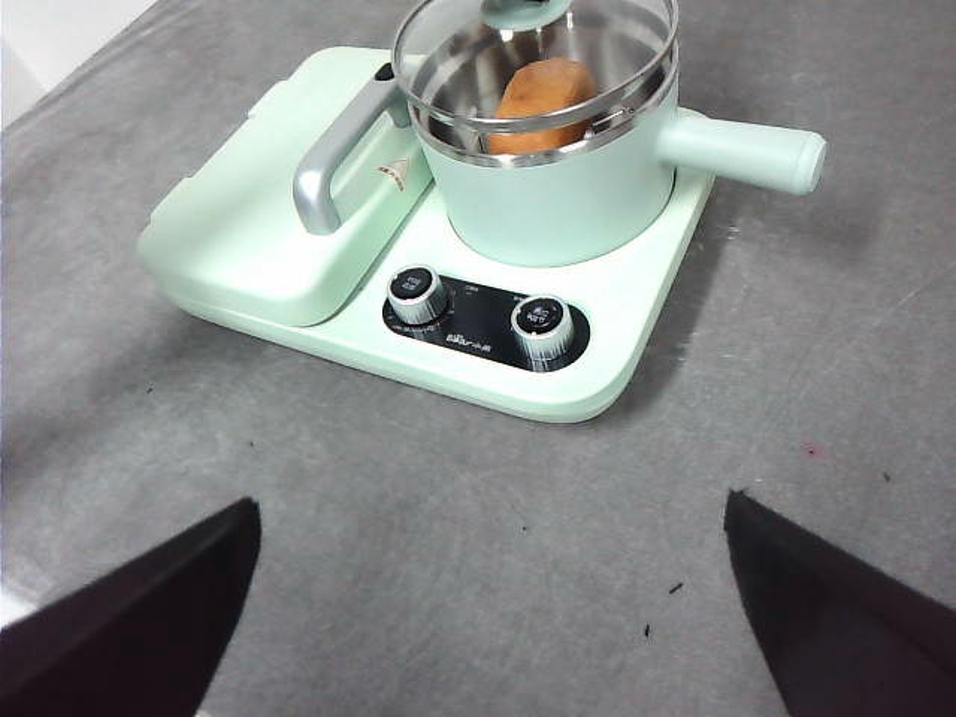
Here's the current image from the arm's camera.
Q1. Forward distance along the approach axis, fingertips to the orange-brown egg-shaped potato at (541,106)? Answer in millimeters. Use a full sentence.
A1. The approach depth from the fingertips to the orange-brown egg-shaped potato at (541,106) is about 294 mm.

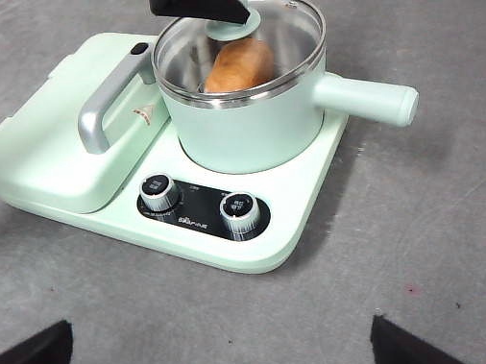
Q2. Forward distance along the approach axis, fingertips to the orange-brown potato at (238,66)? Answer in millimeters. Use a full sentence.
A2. The approach depth from the fingertips to the orange-brown potato at (238,66) is about 297 mm.

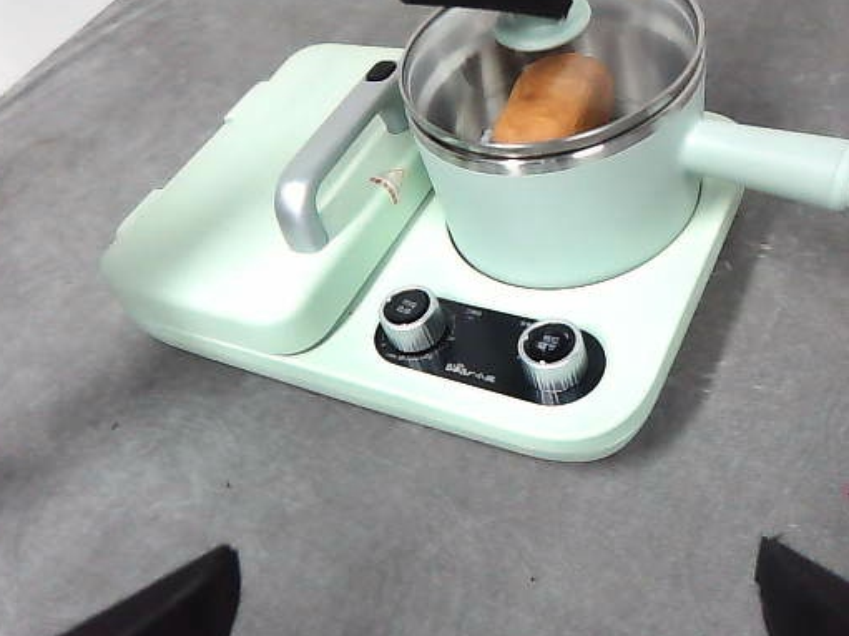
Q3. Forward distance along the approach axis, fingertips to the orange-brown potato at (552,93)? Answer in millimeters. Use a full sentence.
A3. The approach depth from the fingertips to the orange-brown potato at (552,93) is about 302 mm.

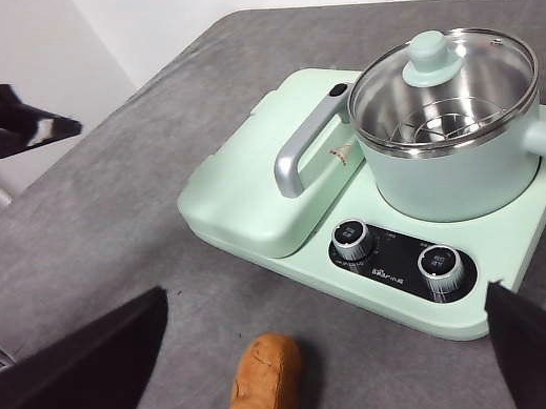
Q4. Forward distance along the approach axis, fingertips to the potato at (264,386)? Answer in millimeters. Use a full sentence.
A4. The approach depth from the fingertips to the potato at (264,386) is about 189 mm.

